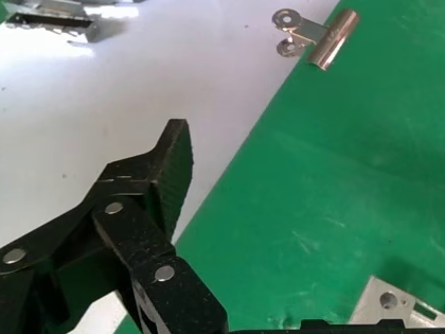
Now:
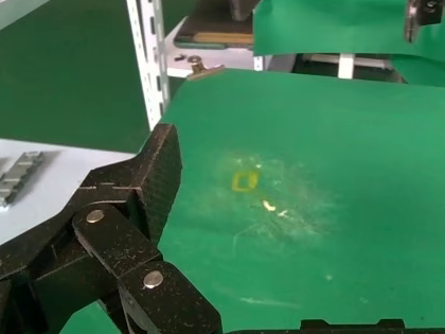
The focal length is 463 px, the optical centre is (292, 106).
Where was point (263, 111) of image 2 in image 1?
out of view
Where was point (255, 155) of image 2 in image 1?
out of view
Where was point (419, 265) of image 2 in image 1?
out of view
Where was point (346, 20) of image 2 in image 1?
out of view
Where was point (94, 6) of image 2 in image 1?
out of view
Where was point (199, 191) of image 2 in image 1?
out of view
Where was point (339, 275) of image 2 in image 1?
out of view
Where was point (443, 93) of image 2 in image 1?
out of view
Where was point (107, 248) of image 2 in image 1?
on the gripper
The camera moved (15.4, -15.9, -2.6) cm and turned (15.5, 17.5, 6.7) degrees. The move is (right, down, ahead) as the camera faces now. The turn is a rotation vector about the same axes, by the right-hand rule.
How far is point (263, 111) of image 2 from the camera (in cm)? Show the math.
Match in image 1: out of view, so can't triangulate
Depth ≈ 71.6 cm
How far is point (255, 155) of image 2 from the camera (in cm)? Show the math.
Match in image 1: out of view, so can't triangulate
Depth ≈ 62.7 cm
